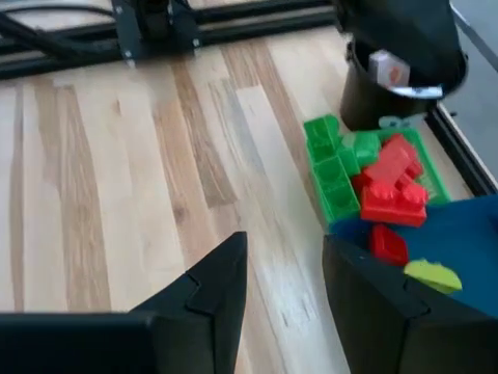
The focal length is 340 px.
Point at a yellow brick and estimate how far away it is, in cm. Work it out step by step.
Pixel: (432, 275)
Opposite edges: (409, 262), (460, 288)
Size in pixels = √((460 − 409)² + (288 − 262)²) = 57 px
Actual size ≈ 6.0 cm
Depth = focal length × actual size / size in pixels = 340 × 6.0 / 57 = 35.8 cm
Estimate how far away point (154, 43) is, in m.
0.53
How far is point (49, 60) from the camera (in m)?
0.51
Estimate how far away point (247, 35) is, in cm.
58.1
